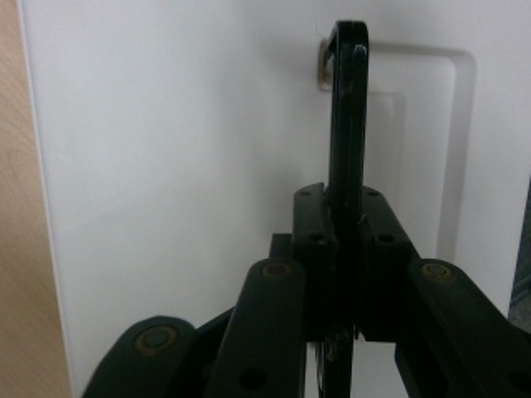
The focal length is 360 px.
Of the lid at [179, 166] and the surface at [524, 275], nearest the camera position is the lid at [179, 166].
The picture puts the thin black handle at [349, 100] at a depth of 81 mm.
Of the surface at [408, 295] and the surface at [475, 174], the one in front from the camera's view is the surface at [408, 295].
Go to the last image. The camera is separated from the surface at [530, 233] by 1027 mm.
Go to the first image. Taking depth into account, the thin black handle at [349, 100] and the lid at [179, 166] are 145 mm apart.
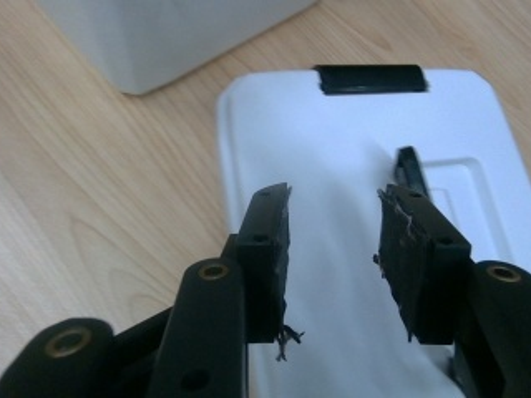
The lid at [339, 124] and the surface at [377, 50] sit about 95 mm from each other.
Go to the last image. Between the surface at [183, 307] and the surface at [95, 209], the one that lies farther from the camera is the surface at [95, 209].
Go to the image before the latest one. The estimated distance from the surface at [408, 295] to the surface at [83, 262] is 209 mm.
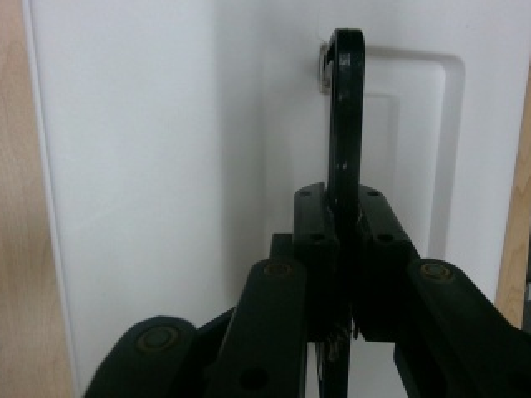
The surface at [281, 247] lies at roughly 90 mm from the camera.
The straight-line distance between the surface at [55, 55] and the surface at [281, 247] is 233 mm.
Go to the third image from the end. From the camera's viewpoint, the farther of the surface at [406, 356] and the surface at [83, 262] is the surface at [83, 262].
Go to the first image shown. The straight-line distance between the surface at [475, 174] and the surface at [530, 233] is 1073 mm.
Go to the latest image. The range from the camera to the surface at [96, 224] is 270 mm.
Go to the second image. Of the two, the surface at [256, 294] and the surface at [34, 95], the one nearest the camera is the surface at [256, 294].
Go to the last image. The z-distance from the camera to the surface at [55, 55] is 245 mm.
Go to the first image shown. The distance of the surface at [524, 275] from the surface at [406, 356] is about 1278 mm.
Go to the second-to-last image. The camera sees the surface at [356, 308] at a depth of 171 mm.
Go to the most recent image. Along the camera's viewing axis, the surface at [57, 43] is 245 mm out.
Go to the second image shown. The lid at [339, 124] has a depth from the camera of 188 mm.
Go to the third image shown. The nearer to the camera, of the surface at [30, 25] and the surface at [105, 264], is the surface at [30, 25].
